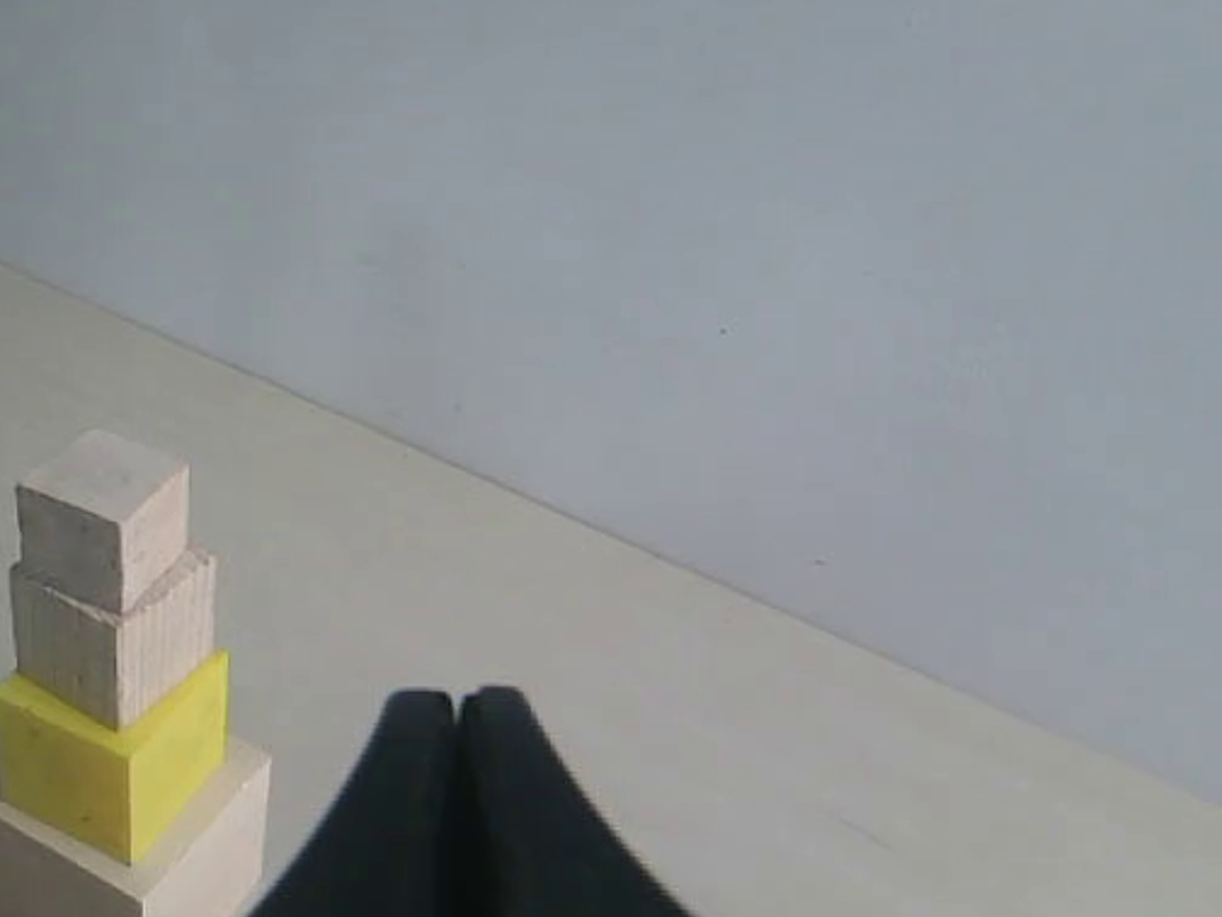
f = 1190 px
Question: A hand reaching in from which edge of the photo is less likely to knock the yellow cube near <110, 784>, right or left? Format: JSON
Answer: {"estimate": "right"}

Question: If a crop mistakenly cut the tiny pale wood cube near <110, 663> out of the photo, which half was kept, left or right? Format: JSON
Answer: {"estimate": "right"}

Question: If the photo were flipped upside down, which of the smaller pale wood cube near <98, 510> or the tiny pale wood cube near <110, 663> would end up nearer the bottom edge? Format: JSON
Answer: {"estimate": "the smaller pale wood cube"}

Question: To look directly at the yellow cube near <110, 784>, should a person facing the camera head-on turn left or right? Format: JSON
Answer: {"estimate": "right"}

